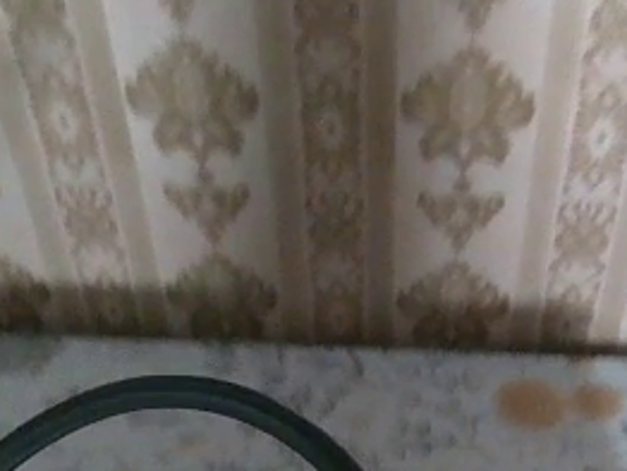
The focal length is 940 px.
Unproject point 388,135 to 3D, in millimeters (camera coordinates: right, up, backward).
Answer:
(40, 52, -496)

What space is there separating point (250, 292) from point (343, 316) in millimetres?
59

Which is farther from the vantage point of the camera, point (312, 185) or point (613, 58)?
point (312, 185)

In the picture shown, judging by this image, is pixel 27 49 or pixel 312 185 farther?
pixel 312 185

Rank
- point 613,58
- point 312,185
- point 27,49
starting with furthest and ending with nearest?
point 312,185 > point 27,49 > point 613,58

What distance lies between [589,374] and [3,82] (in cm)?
36.3

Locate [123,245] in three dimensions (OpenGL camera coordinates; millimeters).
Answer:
(-110, -7, -562)

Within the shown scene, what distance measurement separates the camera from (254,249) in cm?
55.4

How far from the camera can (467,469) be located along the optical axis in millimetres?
496

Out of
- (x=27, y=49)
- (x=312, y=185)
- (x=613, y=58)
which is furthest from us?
(x=312, y=185)

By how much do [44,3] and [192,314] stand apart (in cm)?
20.6

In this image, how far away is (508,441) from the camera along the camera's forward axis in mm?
510

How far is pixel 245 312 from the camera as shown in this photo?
585mm

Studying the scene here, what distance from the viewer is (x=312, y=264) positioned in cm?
55.5

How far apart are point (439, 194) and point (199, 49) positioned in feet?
0.481

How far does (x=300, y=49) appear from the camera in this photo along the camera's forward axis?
471 mm

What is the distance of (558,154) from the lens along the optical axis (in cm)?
49.1

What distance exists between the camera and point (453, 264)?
1.784 feet

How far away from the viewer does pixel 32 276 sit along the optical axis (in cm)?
58.5

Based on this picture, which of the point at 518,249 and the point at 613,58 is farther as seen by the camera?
the point at 518,249

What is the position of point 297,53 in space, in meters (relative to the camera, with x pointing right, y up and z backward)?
(-0.006, 0.089, -0.473)

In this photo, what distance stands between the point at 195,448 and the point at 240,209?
5.35 inches

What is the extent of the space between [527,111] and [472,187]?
0.055m
